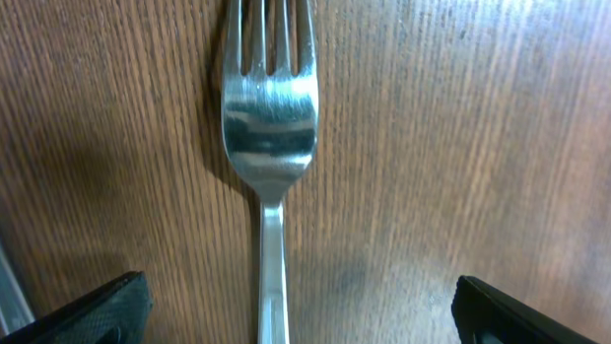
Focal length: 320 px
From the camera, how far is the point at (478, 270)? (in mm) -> 135 millimeters.
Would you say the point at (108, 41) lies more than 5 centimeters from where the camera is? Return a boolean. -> True
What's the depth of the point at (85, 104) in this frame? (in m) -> 0.096 meters.
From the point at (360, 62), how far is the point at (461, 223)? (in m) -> 0.074 meters.
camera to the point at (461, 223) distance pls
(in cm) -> 12.6 centimeters.
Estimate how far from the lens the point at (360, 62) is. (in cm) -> 10.1 centimeters.
